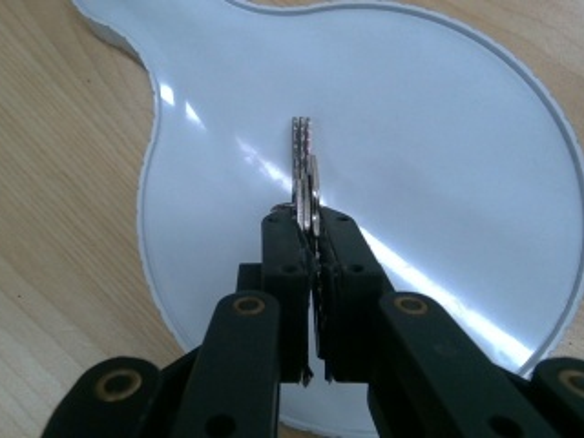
The camera sees the surface at 349,99 at a depth of 16.2 centimeters.
The camera sees the surface at 531,35 at a depth of 17.4 centimeters.
The camera sees the surface at 188,126 at a depth of 16.1 centimeters.
The camera sees the surface at 429,42 at a depth of 16.4 centimeters.
The camera sees the surface at 245,93 at a depth of 16.3 centimeters.
The camera sees the surface at 236,112 at a depth of 16.2 centimeters.
The real-world distance between the surface at 460,300 and the surface at 429,42 is approximately 10.3 centimeters.
